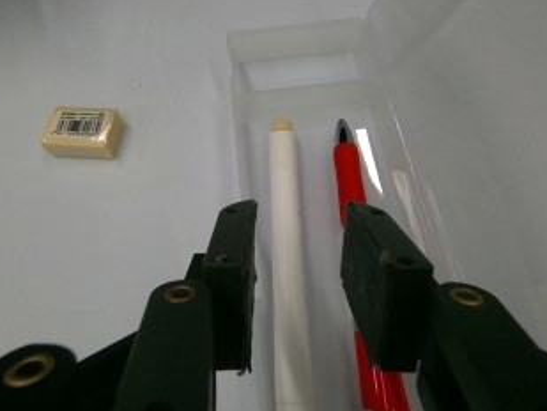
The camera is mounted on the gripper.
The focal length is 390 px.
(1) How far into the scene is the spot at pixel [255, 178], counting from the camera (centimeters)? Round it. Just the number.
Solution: 18
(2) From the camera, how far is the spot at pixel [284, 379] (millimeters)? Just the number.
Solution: 128
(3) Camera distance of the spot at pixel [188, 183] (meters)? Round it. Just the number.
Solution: 0.18
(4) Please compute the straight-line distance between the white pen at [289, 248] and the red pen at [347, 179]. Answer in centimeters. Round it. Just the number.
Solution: 4
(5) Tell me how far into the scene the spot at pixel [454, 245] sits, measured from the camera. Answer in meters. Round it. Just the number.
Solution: 0.16
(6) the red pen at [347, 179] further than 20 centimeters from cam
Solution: Nope.
